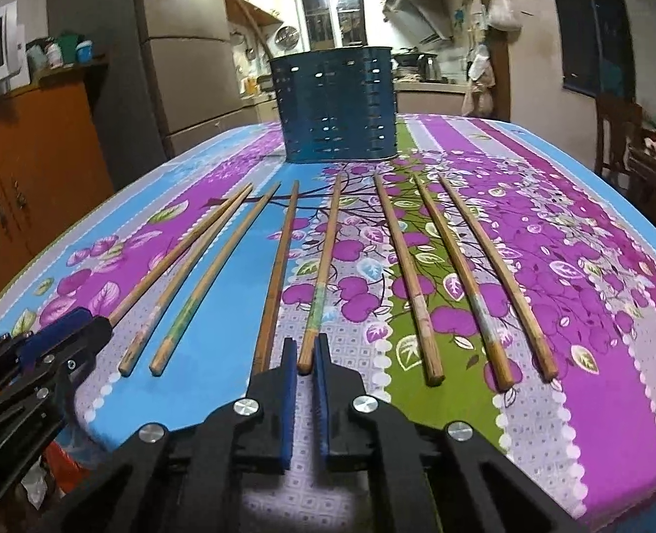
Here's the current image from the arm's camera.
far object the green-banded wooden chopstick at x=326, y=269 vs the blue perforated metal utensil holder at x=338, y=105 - the blue perforated metal utensil holder
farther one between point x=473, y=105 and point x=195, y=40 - point x=473, y=105
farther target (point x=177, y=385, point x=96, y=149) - point x=96, y=149
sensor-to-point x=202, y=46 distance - 875 millimeters
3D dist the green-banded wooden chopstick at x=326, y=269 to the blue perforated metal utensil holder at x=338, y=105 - 235 millimeters
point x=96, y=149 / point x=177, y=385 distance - 1053 millimeters
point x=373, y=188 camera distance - 282 millimeters
